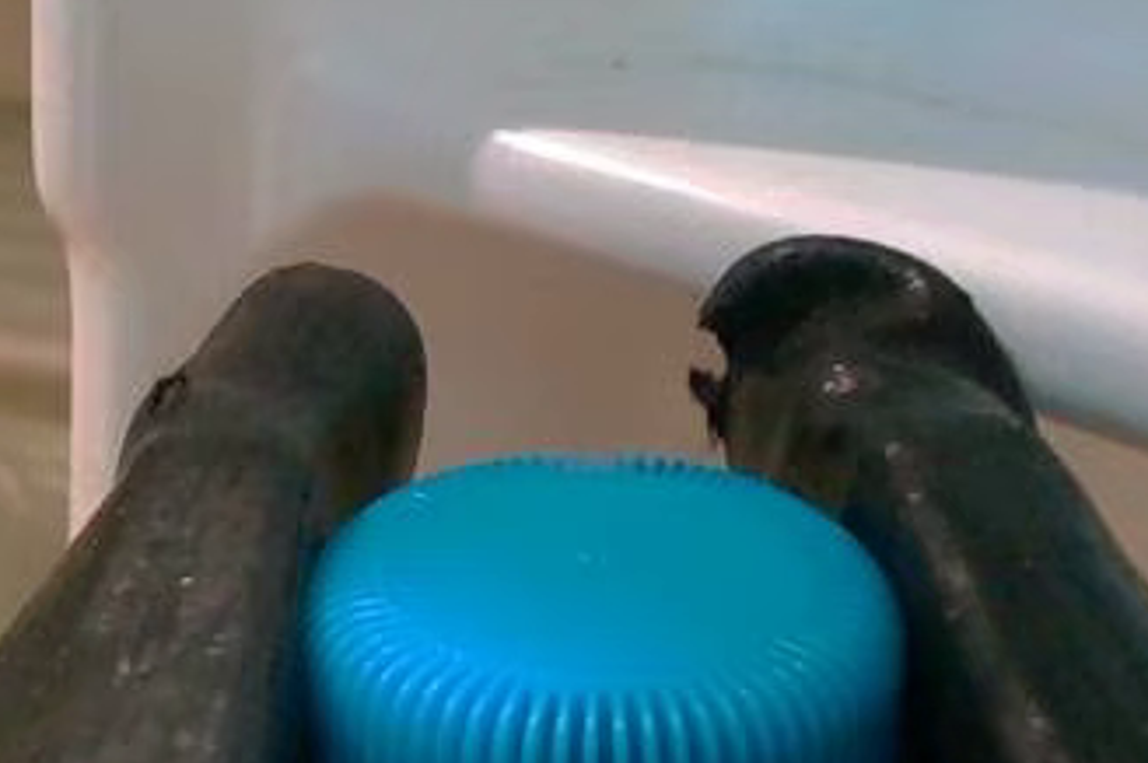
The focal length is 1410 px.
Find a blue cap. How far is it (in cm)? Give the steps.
Position in the image: (610, 680)
Edge pixels: (313, 745), (894, 745)
Span in the image = 894 - 313 = 581 px
True span ~ 2.6 cm
Distance from the camera = focal length * true span / span in the image = 1410 * 2.6 / 581 = 6.3 cm
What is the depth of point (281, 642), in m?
0.063
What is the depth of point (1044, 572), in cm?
6.6
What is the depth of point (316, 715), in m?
0.064
